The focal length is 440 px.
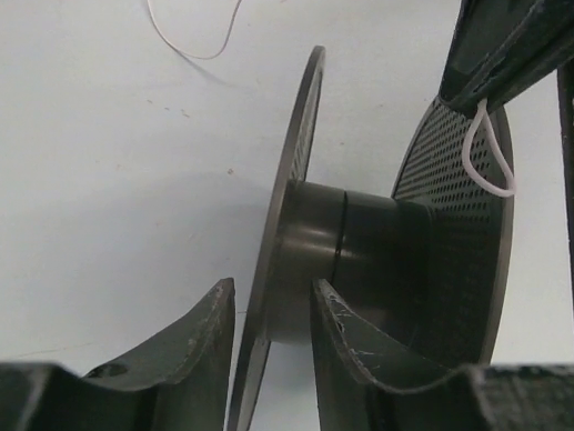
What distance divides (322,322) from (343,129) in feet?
0.799

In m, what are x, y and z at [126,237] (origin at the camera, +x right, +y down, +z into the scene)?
(-0.123, 0.017, 0.326)

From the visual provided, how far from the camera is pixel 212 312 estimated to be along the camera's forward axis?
11.0 centimetres

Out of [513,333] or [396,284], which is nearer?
[396,284]

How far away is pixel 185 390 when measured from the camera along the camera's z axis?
72mm

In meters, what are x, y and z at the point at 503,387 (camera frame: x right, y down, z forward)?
(0.017, 0.013, 0.033)

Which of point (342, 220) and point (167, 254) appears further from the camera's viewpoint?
point (167, 254)

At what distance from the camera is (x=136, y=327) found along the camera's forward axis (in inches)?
12.38

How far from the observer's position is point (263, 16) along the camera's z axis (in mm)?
353

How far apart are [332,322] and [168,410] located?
0.051 meters

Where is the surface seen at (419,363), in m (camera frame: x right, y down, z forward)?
(0.024, 0.027, 0.079)

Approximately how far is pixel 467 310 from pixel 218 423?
0.281ft

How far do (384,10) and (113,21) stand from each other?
0.219 m

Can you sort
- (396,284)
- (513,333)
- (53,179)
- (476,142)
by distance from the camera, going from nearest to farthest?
(476,142), (396,284), (513,333), (53,179)

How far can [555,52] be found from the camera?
0.111 meters

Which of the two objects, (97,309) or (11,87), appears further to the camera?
(11,87)

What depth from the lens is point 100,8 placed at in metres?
0.359

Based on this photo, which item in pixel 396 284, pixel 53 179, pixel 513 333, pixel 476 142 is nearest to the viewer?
pixel 476 142

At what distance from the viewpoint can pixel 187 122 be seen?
340 millimetres

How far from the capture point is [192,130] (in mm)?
339

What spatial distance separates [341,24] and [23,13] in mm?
262

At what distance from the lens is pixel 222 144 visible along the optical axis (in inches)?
13.23

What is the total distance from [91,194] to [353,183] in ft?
0.661
